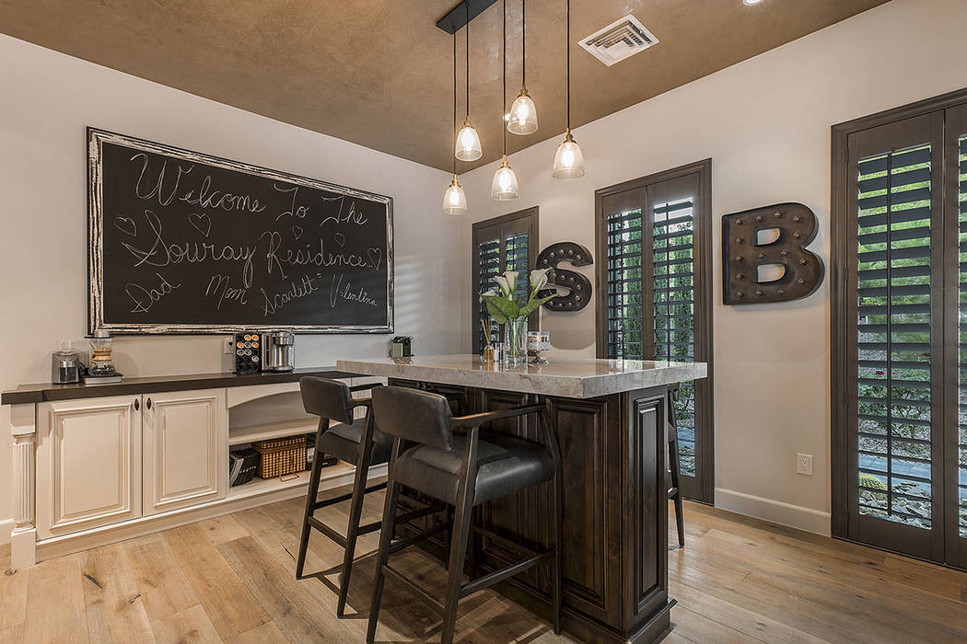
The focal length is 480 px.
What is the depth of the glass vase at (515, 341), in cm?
232.8
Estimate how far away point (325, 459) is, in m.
3.60
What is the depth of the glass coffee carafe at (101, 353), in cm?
274.8
